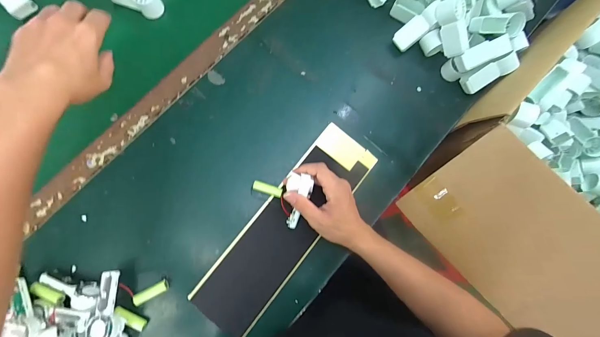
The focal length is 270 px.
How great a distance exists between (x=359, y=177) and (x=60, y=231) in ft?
1.628

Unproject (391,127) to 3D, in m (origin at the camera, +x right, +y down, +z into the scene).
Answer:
(0.169, -0.076, 0.503)

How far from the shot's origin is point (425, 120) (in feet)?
1.666

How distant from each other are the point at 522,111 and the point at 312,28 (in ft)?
1.285

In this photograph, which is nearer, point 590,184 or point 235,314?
point 235,314

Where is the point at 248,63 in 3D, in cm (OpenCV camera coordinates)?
(-9.4, -19.1, 49.7)

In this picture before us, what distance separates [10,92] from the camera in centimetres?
26.8

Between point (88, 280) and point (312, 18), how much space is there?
59.3 cm

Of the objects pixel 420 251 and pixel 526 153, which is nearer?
pixel 526 153

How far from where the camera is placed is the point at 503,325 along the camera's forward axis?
37.4 cm

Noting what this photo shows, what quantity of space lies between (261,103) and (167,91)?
16.3cm

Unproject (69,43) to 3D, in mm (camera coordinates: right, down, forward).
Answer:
(-257, -140, 304)

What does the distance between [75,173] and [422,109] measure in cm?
61.6

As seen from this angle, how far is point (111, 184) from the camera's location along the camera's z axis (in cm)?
45.1

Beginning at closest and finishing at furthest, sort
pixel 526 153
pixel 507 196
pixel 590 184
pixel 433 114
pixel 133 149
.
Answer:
pixel 526 153 → pixel 507 196 → pixel 133 149 → pixel 433 114 → pixel 590 184

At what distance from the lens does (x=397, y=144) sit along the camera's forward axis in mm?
493

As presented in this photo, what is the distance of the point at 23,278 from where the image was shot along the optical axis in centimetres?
39.7

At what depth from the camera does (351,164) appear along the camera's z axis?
1.573 feet

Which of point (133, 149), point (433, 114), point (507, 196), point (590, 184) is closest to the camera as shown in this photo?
point (507, 196)

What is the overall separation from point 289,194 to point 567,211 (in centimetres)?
37.6

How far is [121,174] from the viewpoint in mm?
453

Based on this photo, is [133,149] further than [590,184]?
No

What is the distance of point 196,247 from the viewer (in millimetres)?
458
